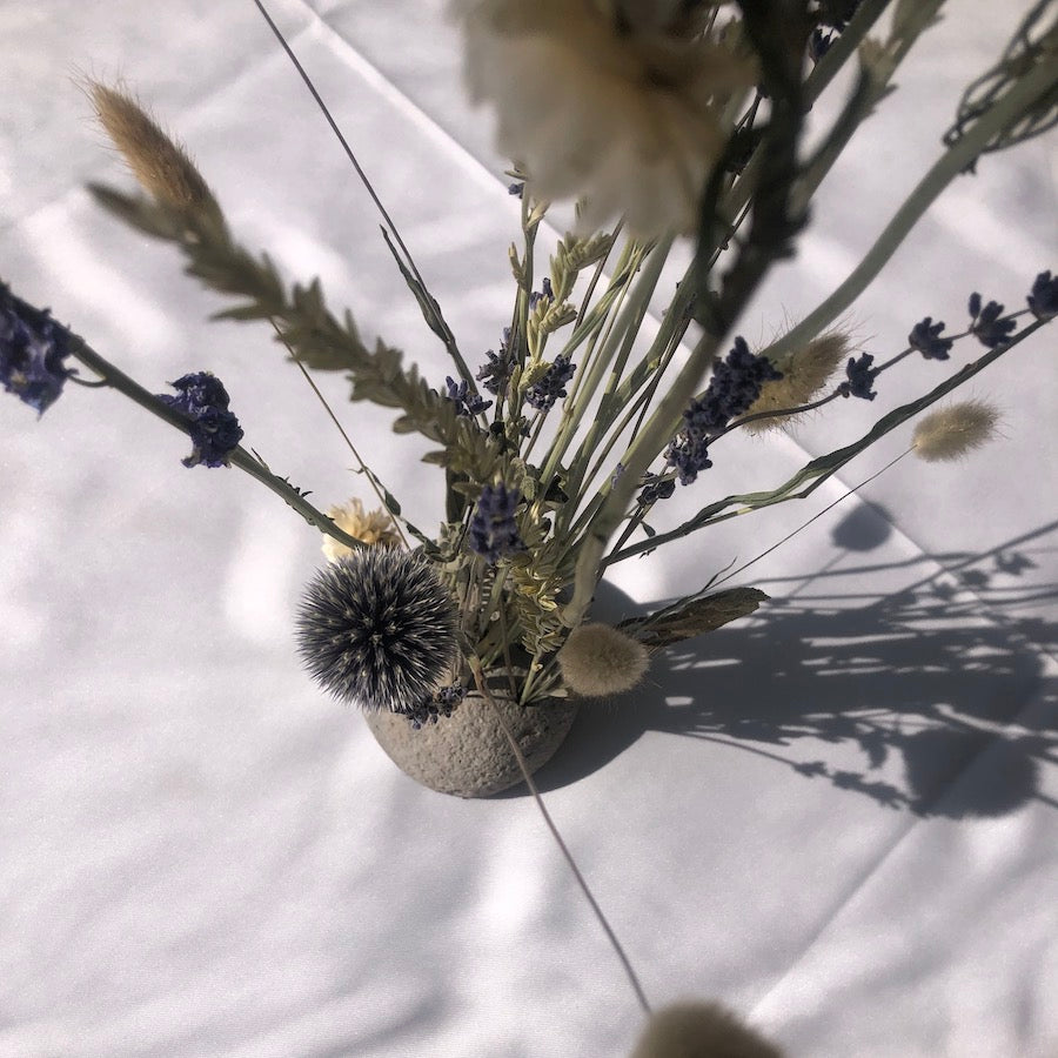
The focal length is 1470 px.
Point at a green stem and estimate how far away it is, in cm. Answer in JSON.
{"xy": [829, 460], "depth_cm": 38.8}
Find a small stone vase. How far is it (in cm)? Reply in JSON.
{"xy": [475, 743], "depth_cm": 49.0}
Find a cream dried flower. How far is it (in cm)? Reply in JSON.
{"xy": [360, 528], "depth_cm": 51.7}
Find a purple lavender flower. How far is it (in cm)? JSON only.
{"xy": [715, 413], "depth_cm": 36.2}
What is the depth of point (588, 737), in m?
0.56
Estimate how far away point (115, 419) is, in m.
0.62
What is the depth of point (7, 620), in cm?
57.5
